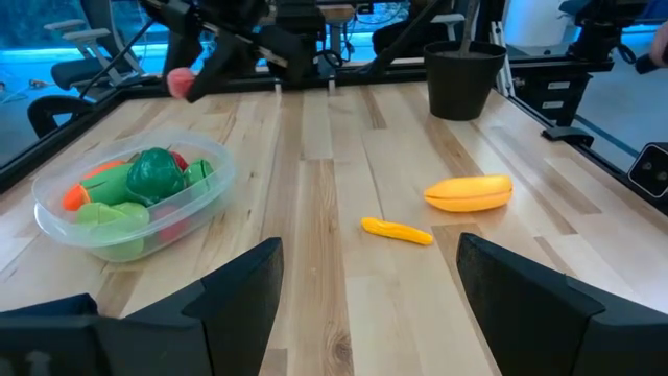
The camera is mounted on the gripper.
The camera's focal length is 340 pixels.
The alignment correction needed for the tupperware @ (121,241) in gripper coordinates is 7.3 inches left and 3.0 inches down.
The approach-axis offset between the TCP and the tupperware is 5.7 inches.
